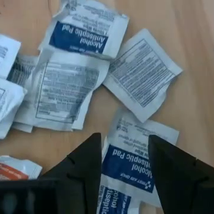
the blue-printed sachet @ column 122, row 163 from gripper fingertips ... 2cm
